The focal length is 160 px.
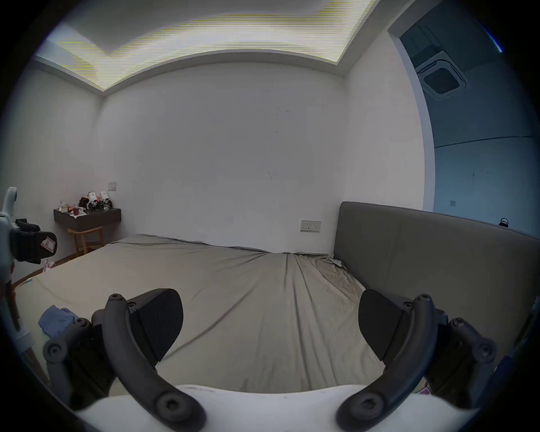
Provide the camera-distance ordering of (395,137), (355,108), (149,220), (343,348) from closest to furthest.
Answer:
(343,348) < (395,137) < (355,108) < (149,220)

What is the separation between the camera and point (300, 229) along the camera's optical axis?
1.37 meters

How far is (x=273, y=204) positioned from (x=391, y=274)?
3.262 ft

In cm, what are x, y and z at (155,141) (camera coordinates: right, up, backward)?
(-111.9, 73.5, -119.1)

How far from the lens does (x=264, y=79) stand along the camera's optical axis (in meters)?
1.15

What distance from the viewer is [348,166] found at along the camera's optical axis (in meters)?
1.29

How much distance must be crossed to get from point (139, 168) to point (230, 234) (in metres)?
1.17

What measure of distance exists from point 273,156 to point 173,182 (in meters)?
0.93

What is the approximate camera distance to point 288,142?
1.26 m

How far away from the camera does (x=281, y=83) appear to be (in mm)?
1164

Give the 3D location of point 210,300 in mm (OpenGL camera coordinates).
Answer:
(-268, -380, -630)

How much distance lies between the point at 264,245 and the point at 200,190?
0.73 meters

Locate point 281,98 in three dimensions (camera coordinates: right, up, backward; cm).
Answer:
(10.3, 107.0, -119.0)

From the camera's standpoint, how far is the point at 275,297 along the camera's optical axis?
0.72m

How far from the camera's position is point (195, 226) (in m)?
1.33

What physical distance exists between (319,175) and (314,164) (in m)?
0.10

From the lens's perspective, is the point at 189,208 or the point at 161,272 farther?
the point at 189,208

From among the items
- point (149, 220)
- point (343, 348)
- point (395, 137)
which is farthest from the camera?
point (149, 220)

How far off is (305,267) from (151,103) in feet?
7.25

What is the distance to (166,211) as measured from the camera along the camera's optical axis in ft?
4.26

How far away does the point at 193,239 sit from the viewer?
1.35 m

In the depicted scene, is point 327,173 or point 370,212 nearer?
point 370,212

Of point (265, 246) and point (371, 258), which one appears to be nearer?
point (371, 258)
